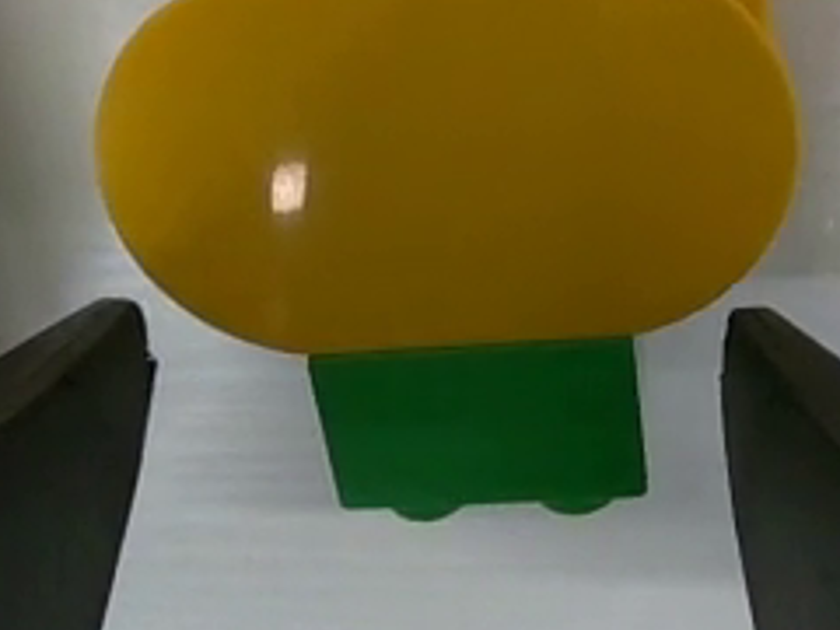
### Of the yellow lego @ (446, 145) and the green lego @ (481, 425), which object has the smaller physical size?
The green lego

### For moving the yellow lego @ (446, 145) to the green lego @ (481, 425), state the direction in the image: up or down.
Down

